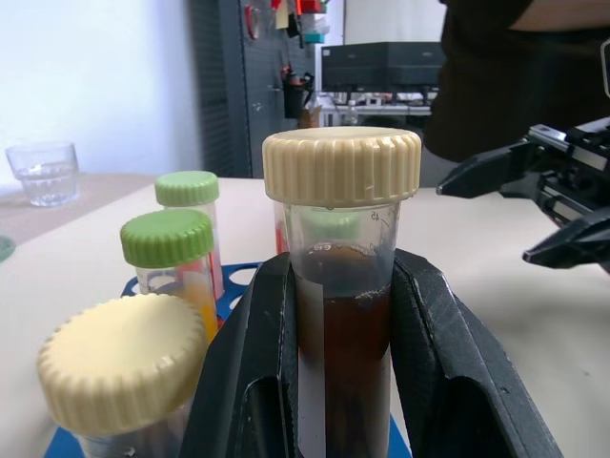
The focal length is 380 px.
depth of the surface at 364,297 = 77 mm
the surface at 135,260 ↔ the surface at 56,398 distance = 70 mm
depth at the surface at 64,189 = 575 mm
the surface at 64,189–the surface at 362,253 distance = 634 mm
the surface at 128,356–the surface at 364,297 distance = 56 mm
